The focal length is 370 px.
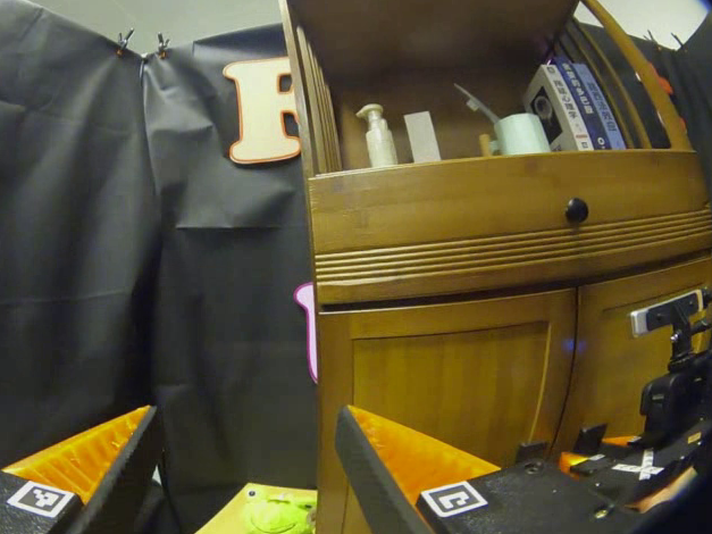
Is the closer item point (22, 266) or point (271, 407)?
point (22, 266)

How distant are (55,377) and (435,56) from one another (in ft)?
3.210

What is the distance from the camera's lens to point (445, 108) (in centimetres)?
69.7

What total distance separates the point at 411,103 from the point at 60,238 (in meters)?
0.733

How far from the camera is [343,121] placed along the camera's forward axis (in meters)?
0.722

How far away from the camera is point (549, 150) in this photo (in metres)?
0.500

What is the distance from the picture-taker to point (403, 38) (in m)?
0.589

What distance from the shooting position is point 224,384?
0.694m

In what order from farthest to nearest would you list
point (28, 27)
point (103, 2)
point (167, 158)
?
point (103, 2)
point (167, 158)
point (28, 27)

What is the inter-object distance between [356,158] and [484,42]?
0.418 metres

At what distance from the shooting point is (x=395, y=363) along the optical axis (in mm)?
348

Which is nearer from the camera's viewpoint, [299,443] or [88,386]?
[88,386]

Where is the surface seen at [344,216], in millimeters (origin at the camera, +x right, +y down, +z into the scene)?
(-10, -55, 352)

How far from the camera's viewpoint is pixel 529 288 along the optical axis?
1.092 feet

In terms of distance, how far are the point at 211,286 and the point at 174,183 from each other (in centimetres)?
27.4

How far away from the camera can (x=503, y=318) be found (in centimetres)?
33.7

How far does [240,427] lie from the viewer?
70.7cm

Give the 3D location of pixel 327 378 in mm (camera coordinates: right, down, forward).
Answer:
(-24, 129, 355)

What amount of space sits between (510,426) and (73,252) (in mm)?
659

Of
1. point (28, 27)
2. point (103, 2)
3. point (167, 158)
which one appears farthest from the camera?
point (103, 2)

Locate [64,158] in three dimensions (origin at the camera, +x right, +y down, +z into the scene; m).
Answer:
(-0.480, -0.209, 0.439)

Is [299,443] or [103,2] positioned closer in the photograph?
[299,443]

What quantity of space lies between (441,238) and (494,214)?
0.061m
